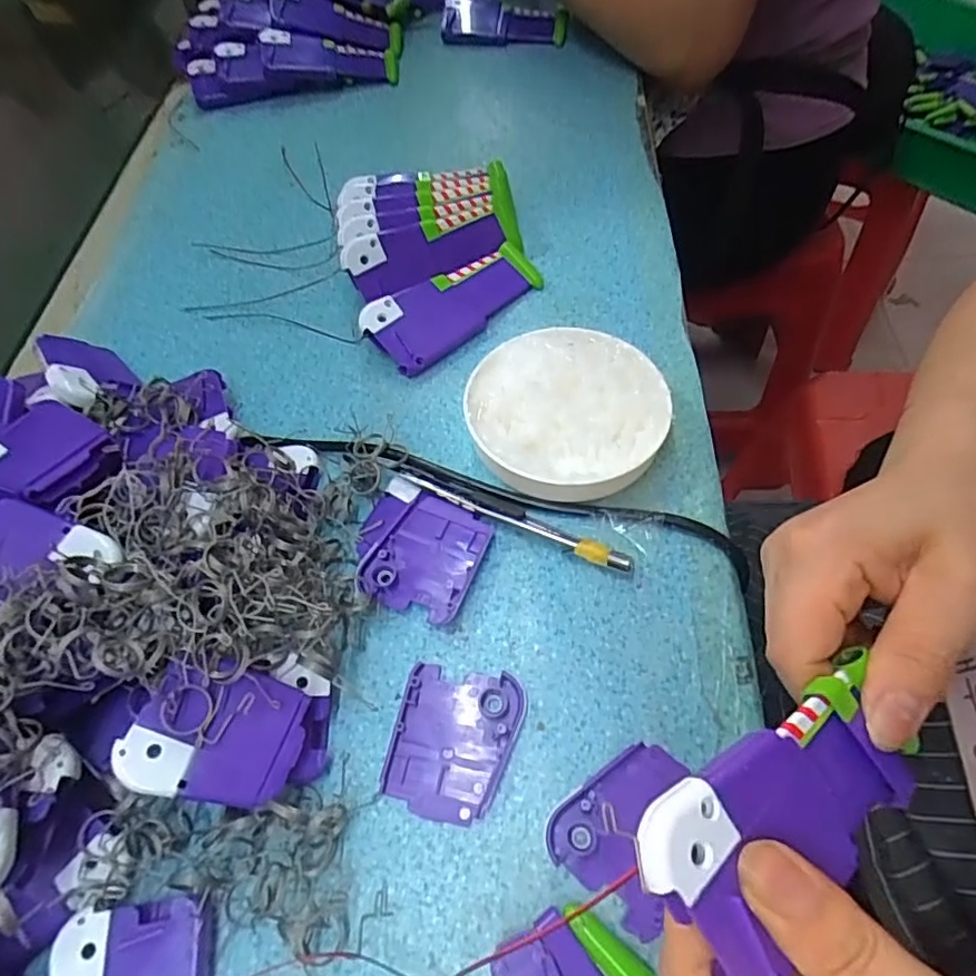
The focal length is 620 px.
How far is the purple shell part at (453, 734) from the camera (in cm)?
27.0
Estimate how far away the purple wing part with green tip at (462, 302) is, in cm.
40.4
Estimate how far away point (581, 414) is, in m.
0.327
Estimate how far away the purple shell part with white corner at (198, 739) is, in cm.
24.2
